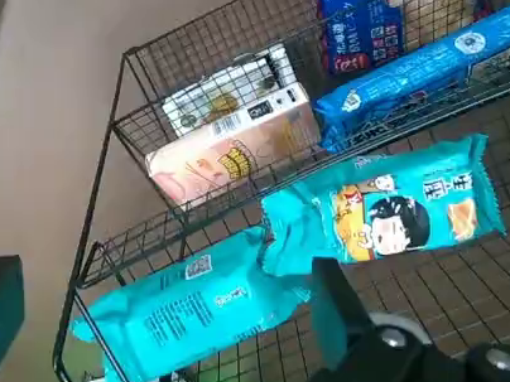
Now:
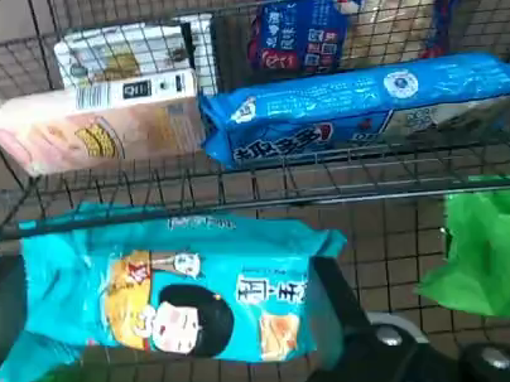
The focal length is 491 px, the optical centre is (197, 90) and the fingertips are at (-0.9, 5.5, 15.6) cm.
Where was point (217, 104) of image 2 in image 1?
[326, 102]
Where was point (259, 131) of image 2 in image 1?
[367, 114]
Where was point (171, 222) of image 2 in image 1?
[357, 165]
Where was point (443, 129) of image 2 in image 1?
out of view
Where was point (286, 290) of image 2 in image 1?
[458, 182]
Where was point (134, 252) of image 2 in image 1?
[344, 188]
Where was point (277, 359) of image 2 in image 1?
[466, 238]
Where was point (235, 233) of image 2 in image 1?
[405, 157]
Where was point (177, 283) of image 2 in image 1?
[382, 198]
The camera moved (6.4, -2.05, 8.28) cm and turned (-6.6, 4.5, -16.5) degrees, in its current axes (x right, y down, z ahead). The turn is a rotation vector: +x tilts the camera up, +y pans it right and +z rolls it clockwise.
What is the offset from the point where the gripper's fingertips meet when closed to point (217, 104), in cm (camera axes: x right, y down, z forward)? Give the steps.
In image 1: (326, 102)
Lens distortion: small
With the camera's turn undone = (326, 102) rotated by (6.6, -4.5, 16.5) degrees = (285, 76)
Shift in x = 285 - 217 = 68 px
Pixels from centre = 285 - 197 = 88 px
Depth = (focal length × move right - pixels from centre × move ahead) / shift = (491 × 6.4 - 88 × 8.28) / 68 = (3142.4 - 728.64) / 68 = 2413.76 / 68 = 35.5 cm
Right of the camera = (x - centre x) × depth / focal length = (217 - 197) × 35.5 / 491 = 1.4 cm
Down from the camera = (y - centre y) × depth / focal length = (104 - 90) × 35.5 / 491 = 1.0 cm
Offset = (right, down, depth) - fingertips = (1.4, 1.0, 35.5) - (-0.9, 5.5, 15.6) = (2.3, -4.5, 19.9) cm
Between the fingers? no
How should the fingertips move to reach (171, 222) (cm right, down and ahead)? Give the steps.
In image 1: (357, 165)
Lens distortion: small
With the camera's turn undone = (357, 165) rotated by (6.6, -4.5, 16.5) degrees = (295, 143)
Shift in x = 295 - 171 = 124 px
Pixels from centre = 295 - 197 = 98 px
Depth = (focal length × move right - pixels from centre × move ahead) / shift = (491 × 6.4 - 98 × 8.28) / 124 = (3142.4 - 811.44) / 124 = 2330.96 / 124 = 18.8 cm
Right of the camera = (x - centre x) × depth / focal length = (171 - 197) × 18.8 / 491 = -1.0 cm
Down from the camera = (y - centre y) × depth / focal length = (222 - 90) × 18.8 / 491 = 5.1 cm
Offset = (right, down, depth) - fingertips = (-1.0, 5.1, 18.8) - (-0.9, 5.5, 15.6) = (-0.1, -0.4, 3.2) cm
Between the fingers? no
